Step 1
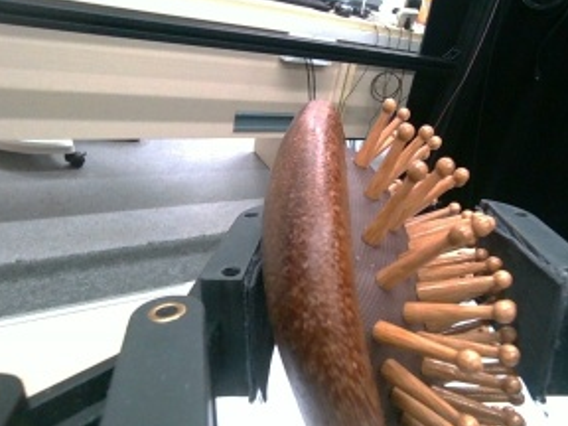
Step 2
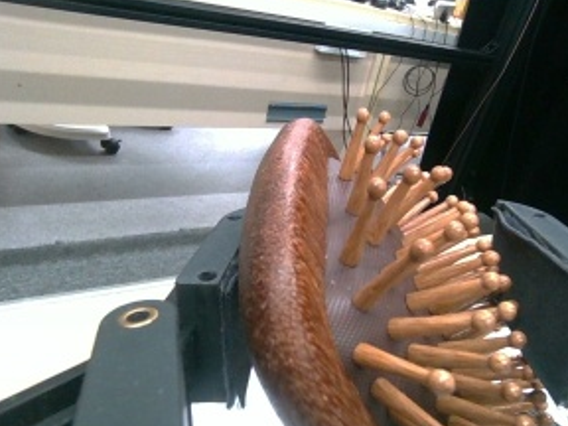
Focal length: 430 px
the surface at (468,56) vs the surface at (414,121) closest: the surface at (468,56)
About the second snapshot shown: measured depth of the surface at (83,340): 0.305 m
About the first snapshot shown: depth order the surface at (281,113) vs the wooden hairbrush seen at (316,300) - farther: the surface at (281,113)
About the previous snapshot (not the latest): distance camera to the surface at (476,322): 0.088 m
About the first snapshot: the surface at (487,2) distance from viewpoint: 1.102 m
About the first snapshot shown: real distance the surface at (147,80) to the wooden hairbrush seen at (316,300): 1.257 m
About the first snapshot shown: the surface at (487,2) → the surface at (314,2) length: 0.569 m
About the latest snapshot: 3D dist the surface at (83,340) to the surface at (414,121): 1.512 m
